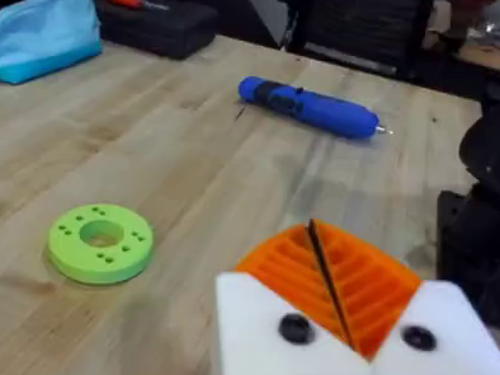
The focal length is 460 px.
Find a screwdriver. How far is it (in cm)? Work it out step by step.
Position in the image: (310, 106)
Edge pixels: (238, 89), (384, 130)
Span in the image = sqrt((384 - 238)**2 + (130 - 89)**2) = 152 px
Physical span ~ 22.5 cm
Depth = focal length * physical span / span in the image = 460 * 22.5 / 152 = 68.1 cm
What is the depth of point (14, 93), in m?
0.635
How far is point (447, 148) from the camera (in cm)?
66.6
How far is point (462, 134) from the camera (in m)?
0.718
